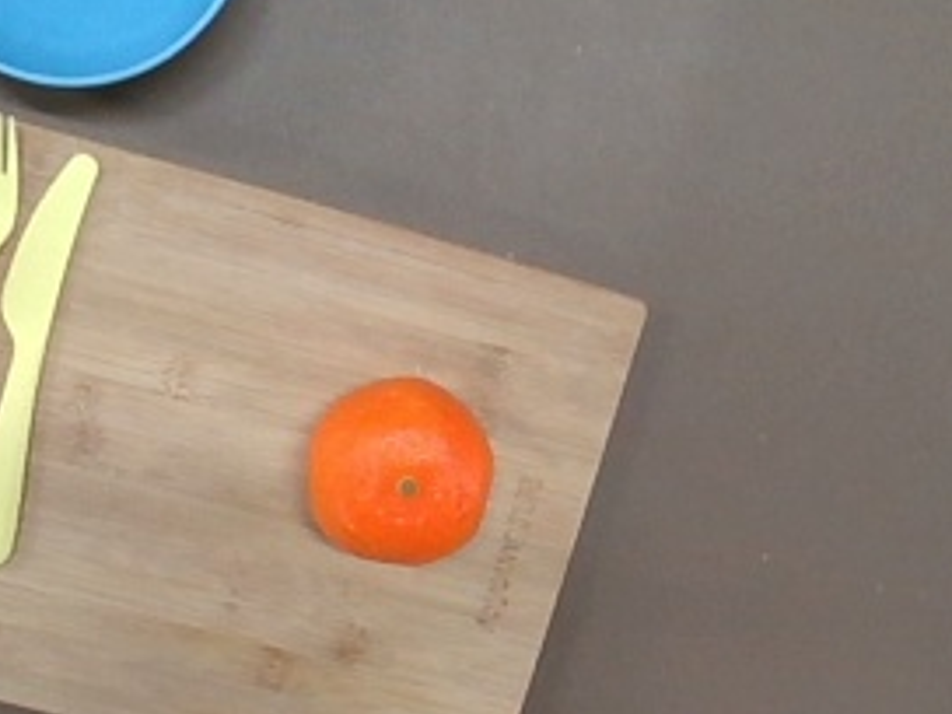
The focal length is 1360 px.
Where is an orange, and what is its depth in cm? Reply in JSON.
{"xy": [400, 449], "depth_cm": 50.8}
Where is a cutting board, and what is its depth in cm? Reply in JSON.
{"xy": [176, 607], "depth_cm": 58.1}
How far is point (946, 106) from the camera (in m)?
0.57
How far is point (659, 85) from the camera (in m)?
0.56
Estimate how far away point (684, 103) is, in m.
0.56
